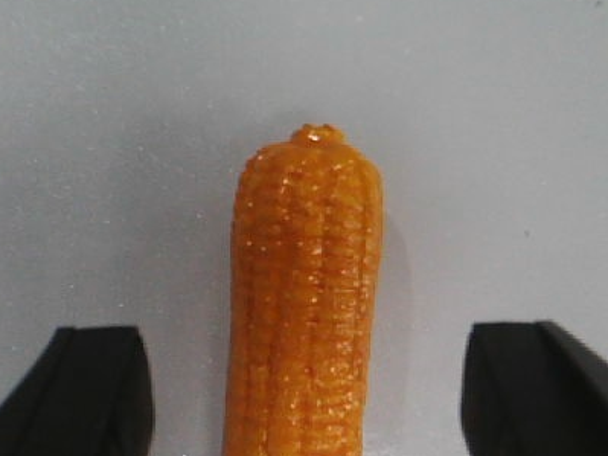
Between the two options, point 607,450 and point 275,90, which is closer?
point 607,450

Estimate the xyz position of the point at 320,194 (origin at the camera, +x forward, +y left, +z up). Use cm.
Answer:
(20.4, -0.5, 0.9)

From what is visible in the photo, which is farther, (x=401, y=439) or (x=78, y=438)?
(x=401, y=439)

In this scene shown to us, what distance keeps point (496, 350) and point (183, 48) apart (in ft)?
0.582

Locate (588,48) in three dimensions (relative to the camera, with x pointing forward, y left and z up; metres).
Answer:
(0.256, -0.097, 0.061)

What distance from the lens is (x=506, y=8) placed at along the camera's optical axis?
0.838 feet

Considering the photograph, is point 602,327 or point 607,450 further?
point 602,327

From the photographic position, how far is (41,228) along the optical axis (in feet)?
0.798

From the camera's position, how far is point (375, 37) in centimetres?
25.3

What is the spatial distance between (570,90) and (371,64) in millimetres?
68

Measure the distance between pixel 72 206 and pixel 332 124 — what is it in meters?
0.090

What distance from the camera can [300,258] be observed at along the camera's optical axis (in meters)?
0.201

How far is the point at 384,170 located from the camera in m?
0.249

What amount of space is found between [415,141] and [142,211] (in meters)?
0.093

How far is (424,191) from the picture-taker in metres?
0.249

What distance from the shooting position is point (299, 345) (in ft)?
0.658

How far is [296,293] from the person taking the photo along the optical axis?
201 millimetres

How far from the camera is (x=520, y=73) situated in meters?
0.254

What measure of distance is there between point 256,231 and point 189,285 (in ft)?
0.161

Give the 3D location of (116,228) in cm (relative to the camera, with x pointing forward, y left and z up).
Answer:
(24.4, 6.1, 0.0)

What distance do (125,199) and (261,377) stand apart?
0.264ft
